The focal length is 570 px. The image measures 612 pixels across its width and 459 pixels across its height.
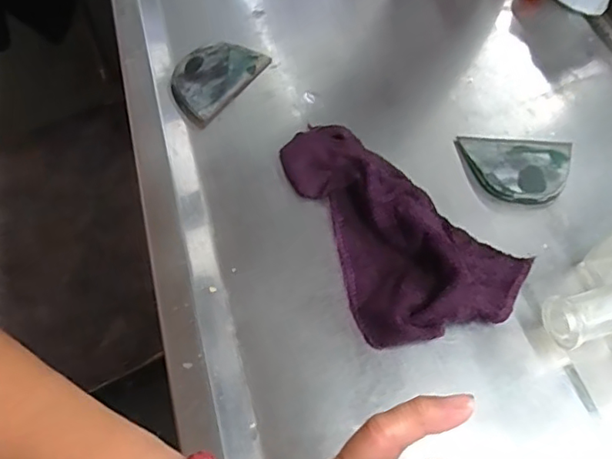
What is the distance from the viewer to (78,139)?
118.0 cm

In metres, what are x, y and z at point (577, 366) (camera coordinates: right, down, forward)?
(0.171, 0.087, 0.370)

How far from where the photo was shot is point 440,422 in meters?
0.227

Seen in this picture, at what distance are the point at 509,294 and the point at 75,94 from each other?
4.237 feet

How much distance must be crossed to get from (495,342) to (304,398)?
0.125 m

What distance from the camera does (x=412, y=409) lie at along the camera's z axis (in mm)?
229

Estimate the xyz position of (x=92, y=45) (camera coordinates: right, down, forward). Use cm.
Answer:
(-50.8, -44.0, 132.5)

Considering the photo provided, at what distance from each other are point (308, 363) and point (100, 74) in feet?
3.967

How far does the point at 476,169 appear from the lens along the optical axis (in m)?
0.431

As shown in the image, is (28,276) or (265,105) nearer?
(265,105)

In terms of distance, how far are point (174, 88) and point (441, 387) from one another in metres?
0.299

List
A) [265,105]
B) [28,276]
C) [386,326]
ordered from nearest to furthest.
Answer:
1. [386,326]
2. [265,105]
3. [28,276]

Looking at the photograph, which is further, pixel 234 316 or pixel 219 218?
pixel 219 218

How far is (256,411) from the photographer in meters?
0.326

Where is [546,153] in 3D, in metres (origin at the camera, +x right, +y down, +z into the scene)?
(0.182, -0.057, 0.442)

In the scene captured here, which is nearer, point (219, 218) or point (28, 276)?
point (219, 218)

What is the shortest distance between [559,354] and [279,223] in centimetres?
19.7

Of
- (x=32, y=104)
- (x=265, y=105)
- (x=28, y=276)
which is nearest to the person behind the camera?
(x=265, y=105)

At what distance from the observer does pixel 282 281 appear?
0.372 m

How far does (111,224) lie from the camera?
1.037 m

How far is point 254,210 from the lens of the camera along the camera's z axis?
0.402 m

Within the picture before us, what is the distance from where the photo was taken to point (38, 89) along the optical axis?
138.9 centimetres

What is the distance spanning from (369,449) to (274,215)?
0.206 m
